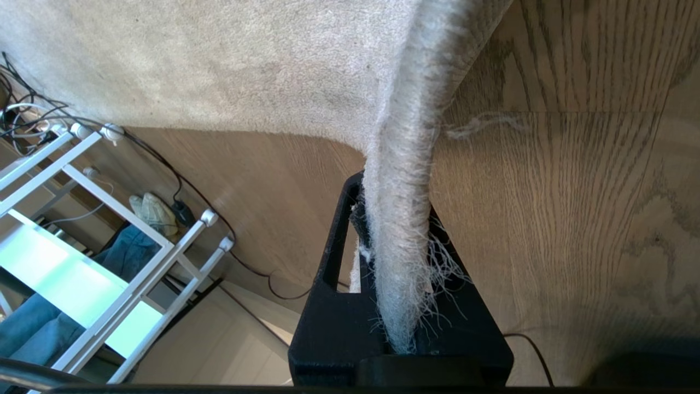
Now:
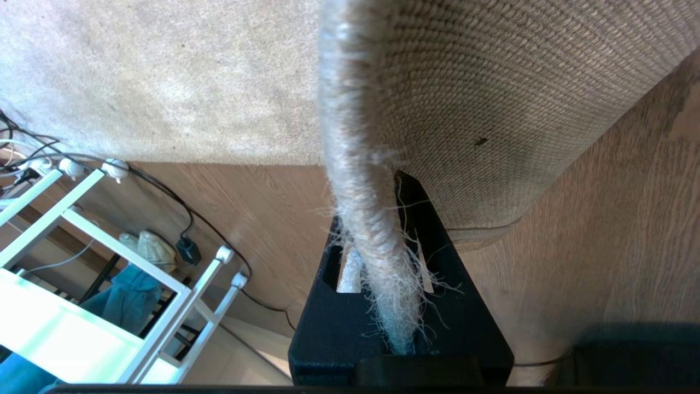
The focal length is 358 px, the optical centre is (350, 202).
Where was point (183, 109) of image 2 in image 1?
[150, 77]
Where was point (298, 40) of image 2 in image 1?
[215, 16]
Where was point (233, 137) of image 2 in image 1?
[191, 104]
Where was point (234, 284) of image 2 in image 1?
[220, 247]
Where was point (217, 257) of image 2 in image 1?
[202, 219]
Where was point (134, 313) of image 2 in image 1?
[132, 265]
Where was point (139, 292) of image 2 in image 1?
[140, 247]
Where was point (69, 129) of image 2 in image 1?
[74, 96]
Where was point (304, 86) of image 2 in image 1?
[229, 58]
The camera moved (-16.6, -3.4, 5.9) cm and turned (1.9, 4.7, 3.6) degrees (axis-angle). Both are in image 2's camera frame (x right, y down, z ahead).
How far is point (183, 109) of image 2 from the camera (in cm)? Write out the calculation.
In image 1: (150, 77)
Lens distortion: small
Corrected for the turn = (150, 77) rotated by (-1.9, -4.7, -3.6) degrees = (104, 98)
Parallax in x = 104 - 183 = -79 px
Pixels from centre = 104 - 350 = -246 px
Depth = (focal length * move right - pixels from centre * move ahead) / parallax = (358 * (-16.6) - (-246) * 5.9) / (-79) = (-5942.8 - (-1451.4)) / (-79) = -4491.4 / (-79) = 56.9 cm
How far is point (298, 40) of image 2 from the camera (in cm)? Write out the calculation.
In image 1: (215, 16)
Lens distortion: small
Corrected for the turn = (215, 16) rotated by (-1.9, -4.7, -3.6) degrees = (171, 34)
Parallax in x = 171 - 298 = -127 px
Pixels from centre = 171 - 350 = -179 px
Depth = (focal length * move right - pixels from centre * move ahead) / parallax = (358 * (-16.6) - (-179) * 5.9) / (-127) = (-5942.8 - (-1056.1)) / (-127) = -4886.7 / (-127) = 38.5 cm
